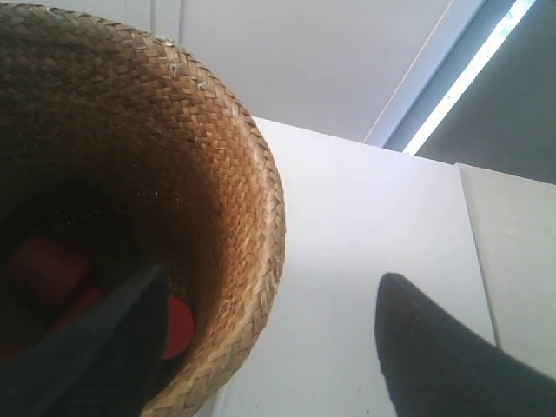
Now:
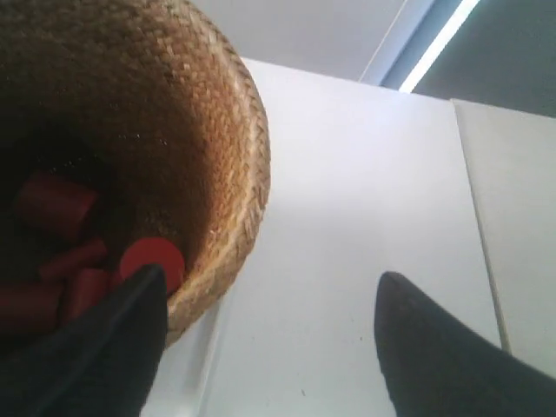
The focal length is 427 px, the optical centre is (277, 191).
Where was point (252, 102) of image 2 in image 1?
[269, 173]
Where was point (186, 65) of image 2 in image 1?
[208, 133]
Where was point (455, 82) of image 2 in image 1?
[459, 144]
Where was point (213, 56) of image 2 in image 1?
[234, 127]
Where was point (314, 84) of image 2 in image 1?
[323, 144]
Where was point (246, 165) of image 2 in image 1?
[262, 235]
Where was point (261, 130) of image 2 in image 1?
[277, 202]
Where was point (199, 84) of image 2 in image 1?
[219, 151]
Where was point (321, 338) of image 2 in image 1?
[325, 406]
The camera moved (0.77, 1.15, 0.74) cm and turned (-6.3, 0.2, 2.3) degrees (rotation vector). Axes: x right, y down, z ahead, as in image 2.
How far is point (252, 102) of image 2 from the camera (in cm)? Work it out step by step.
Same point in image 1: (269, 173)
Lens distortion: small
With the camera's turn undone = (269, 173) rotated by (6.3, -0.2, -2.3) degrees = (266, 126)
Parallax in y = 126 - 102 = 24 px
Pixels from centre = 126 - 191 = -65 px
Depth = (focal length × move down - pixels from centre × move ahead) / parallax = (427 × 1.15 - (-65) × 0.74) / 24 = (491.05 - (-48.1)) / 24 = 539.15 / 24 = 22.5 cm
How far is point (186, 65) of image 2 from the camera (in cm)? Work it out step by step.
Same point in image 1: (208, 133)
Lens distortion: small
With the camera's turn undone = (208, 133) rotated by (6.3, -0.2, -2.3) degrees = (202, 87)
Parallax in y = 87 - 65 = 22 px
Pixels from centre = 87 - 191 = -104 px
Depth = (focal length × move down - pixels from centre × move ahead) / parallax = (427 × 1.15 - (-104) × 0.74) / 22 = (491.05 - (-76.96)) / 22 = 568.01 / 22 = 25.8 cm
